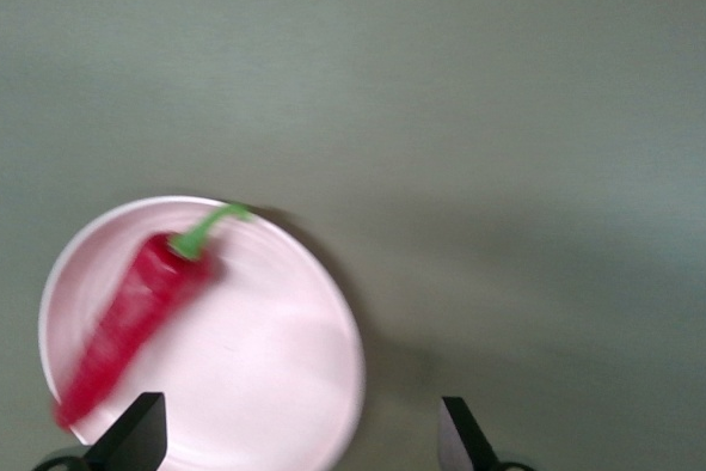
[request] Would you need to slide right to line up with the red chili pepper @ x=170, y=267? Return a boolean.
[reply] false
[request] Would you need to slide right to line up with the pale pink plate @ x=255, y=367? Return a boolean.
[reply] false
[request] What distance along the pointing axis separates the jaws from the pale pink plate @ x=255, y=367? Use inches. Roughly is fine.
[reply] 5 inches
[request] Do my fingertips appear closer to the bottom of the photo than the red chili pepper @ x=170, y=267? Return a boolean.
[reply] true
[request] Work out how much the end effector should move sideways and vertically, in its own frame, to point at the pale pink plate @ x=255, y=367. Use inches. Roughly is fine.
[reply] left: 2 inches / down: 1 inch
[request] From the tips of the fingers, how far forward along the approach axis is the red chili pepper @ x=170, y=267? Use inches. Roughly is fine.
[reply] 4 inches
